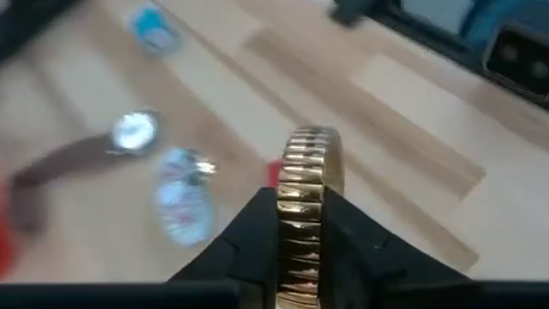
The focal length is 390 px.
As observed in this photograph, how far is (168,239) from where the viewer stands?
0.882 ft

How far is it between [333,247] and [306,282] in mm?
14

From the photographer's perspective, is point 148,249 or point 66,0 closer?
point 148,249

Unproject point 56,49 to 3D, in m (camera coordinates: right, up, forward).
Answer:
(-0.237, 0.114, 0.405)

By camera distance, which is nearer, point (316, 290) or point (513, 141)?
point (316, 290)

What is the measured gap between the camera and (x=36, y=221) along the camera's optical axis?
0.307 m

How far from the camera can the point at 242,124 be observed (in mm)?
295

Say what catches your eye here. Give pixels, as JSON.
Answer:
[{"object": "gold stretch watch band", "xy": [302, 187]}]

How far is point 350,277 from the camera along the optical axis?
0.069 m

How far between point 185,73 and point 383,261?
0.987ft

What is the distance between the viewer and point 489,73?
24.9 cm

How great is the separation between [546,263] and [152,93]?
30.1cm

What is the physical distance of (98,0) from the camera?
42.6cm

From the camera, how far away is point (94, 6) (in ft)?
1.385

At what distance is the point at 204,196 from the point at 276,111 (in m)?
0.083

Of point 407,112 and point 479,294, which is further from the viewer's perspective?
point 407,112

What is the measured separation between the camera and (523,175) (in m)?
0.227

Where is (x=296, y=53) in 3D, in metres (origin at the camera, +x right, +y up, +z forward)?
(0.018, 0.082, 0.312)
